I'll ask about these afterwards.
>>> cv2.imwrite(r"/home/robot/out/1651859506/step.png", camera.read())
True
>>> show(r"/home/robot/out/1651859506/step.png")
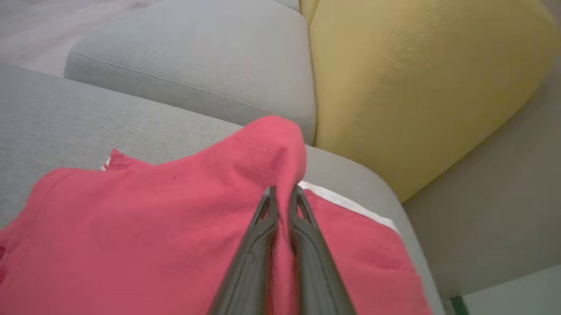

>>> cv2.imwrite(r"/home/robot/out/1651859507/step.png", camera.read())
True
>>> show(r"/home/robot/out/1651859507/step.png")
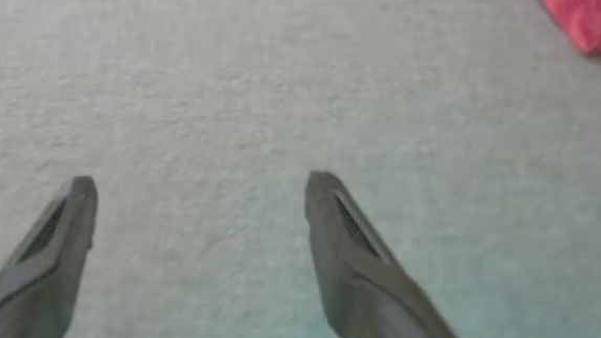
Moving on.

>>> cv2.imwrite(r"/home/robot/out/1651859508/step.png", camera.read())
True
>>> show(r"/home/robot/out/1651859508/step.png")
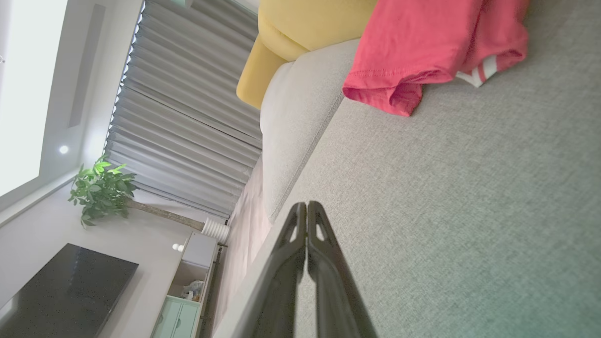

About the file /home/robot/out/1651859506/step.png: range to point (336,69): 56.6 centimetres.
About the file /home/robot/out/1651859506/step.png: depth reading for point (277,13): 105.0 centimetres.
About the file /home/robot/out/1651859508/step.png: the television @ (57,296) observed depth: 195.3 centimetres.
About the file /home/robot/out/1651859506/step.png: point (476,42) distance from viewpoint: 30.5 centimetres.
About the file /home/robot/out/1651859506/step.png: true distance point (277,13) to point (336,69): 72.8 centimetres.
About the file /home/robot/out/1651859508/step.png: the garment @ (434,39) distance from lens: 17.6 centimetres.
